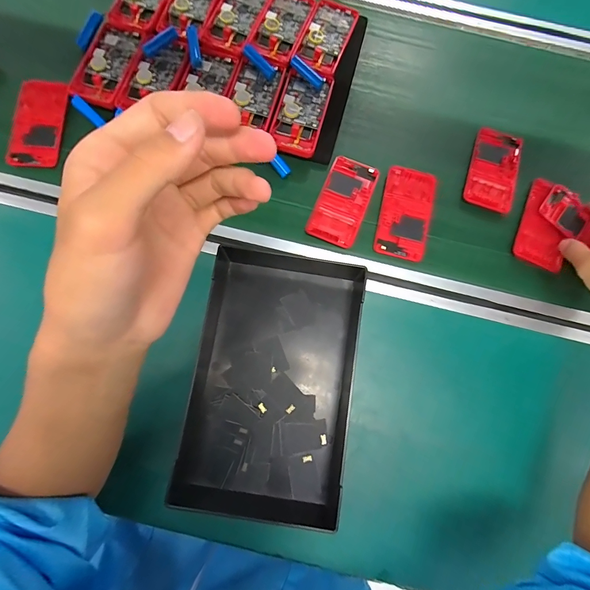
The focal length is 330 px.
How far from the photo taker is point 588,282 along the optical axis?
35.9 centimetres

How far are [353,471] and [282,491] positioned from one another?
0.267ft

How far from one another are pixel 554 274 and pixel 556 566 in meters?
0.307

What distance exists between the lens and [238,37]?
1.512 feet

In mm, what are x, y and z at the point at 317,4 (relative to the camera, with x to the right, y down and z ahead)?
(33, -417, 477)

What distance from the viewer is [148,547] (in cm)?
40.3

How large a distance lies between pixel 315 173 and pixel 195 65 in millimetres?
217

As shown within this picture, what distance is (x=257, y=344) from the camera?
0.375 meters

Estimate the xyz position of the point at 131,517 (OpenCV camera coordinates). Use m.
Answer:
(-0.168, 0.229, 0.342)

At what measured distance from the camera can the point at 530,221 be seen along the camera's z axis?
430mm

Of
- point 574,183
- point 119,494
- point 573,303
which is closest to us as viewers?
point 119,494

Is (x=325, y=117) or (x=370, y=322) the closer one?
(x=370, y=322)

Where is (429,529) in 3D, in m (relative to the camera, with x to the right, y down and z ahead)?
(0.145, 0.253, 0.358)

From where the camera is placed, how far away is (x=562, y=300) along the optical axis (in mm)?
404

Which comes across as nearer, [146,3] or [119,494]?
[119,494]

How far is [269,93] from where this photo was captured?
1.450 feet

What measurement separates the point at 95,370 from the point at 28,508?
0.476 ft

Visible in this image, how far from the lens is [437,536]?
35.7cm

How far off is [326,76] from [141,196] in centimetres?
42.4

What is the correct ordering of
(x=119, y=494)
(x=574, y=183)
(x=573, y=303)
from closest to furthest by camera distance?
(x=119, y=494), (x=573, y=303), (x=574, y=183)

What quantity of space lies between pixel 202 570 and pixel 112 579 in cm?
10.4

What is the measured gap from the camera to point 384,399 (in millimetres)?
387

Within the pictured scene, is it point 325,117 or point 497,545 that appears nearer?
point 497,545
